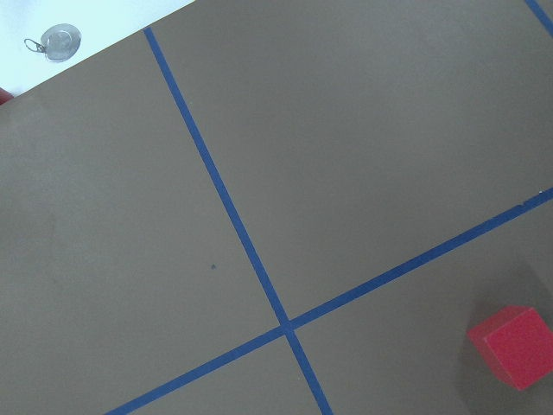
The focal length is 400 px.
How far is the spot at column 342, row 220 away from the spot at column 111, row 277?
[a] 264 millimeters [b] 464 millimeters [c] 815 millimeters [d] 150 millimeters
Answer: a
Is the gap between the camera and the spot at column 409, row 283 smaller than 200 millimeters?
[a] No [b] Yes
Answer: a
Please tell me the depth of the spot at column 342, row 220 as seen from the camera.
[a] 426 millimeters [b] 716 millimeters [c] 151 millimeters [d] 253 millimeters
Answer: a
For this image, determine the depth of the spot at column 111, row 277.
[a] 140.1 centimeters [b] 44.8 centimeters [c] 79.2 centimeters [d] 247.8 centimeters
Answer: b
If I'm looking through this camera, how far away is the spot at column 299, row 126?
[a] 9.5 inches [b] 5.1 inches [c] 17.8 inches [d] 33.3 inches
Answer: c
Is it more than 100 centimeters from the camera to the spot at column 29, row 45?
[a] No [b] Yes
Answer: a
